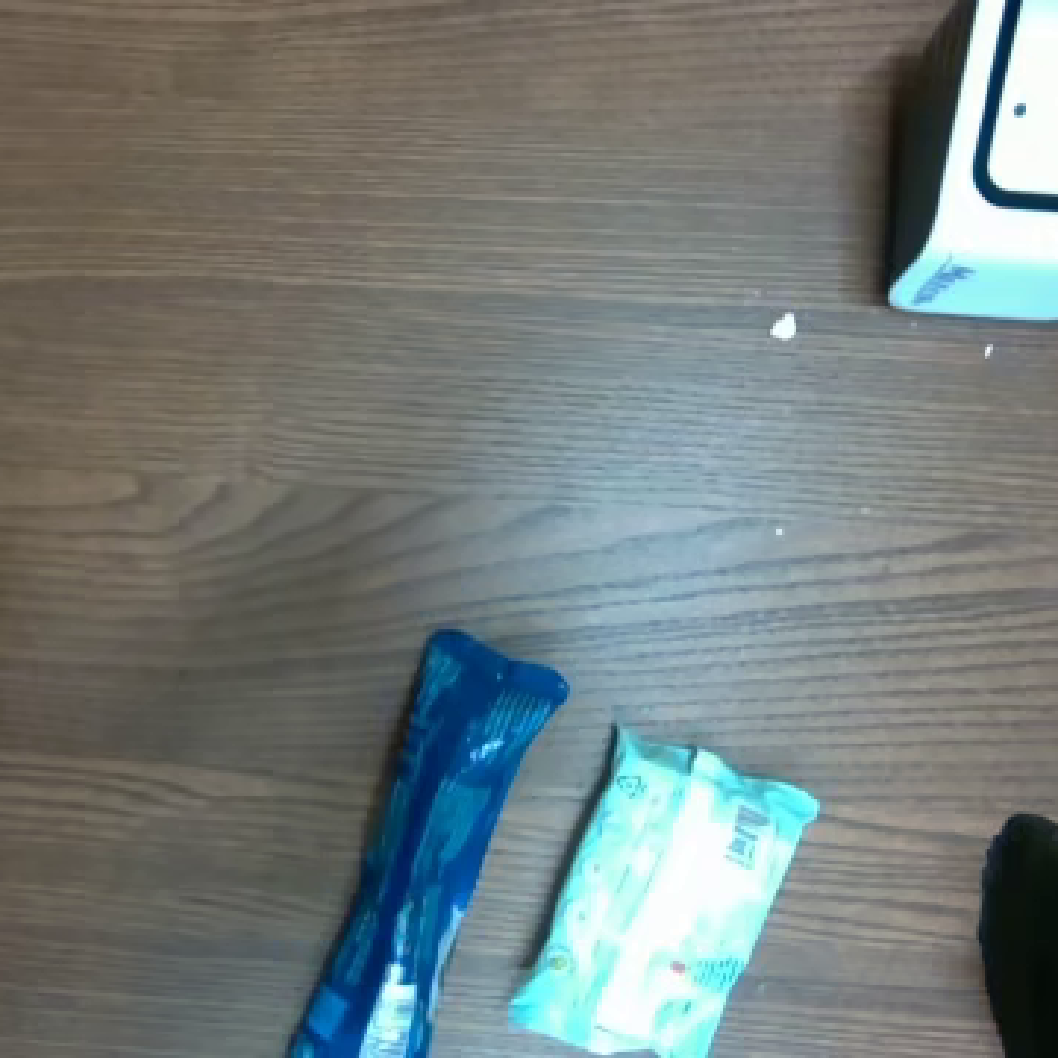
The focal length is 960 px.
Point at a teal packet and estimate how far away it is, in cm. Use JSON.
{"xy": [692, 836], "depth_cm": 37.3}
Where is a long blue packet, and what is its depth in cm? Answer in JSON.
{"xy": [492, 700], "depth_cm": 37.7}
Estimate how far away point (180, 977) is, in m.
0.404
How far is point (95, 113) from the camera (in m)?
0.428
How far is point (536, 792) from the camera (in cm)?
40.6
